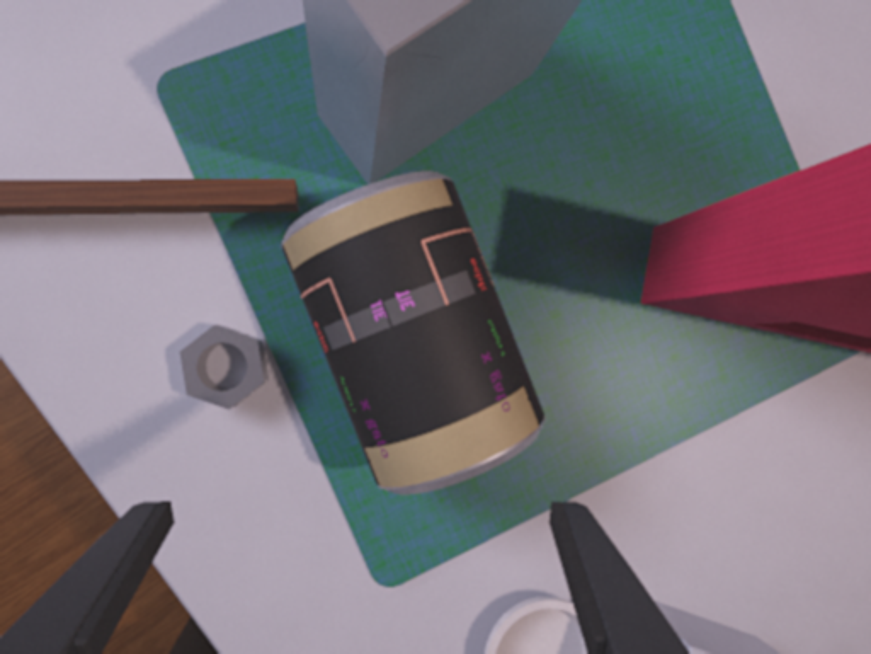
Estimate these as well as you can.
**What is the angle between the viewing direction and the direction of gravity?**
approximately 8 degrees

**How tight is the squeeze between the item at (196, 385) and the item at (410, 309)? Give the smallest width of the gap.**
approximately 1 in

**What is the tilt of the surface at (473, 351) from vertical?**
approximately 69 degrees

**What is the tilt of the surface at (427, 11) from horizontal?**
approximately 1 degree

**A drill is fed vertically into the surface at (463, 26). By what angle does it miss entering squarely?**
approximately 90 degrees

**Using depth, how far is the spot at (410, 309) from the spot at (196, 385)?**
approximately 4 in

